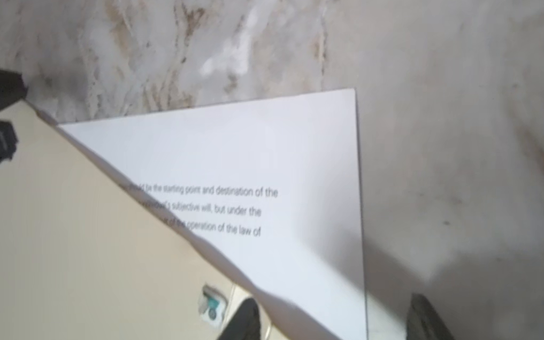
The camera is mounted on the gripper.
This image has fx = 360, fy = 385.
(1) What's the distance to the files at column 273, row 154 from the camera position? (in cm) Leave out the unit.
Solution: 13
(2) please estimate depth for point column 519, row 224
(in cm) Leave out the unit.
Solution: 8
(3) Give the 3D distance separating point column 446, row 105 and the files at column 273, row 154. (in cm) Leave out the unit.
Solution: 6
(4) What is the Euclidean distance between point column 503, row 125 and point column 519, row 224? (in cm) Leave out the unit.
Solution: 2
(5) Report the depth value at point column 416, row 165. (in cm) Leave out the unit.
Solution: 10
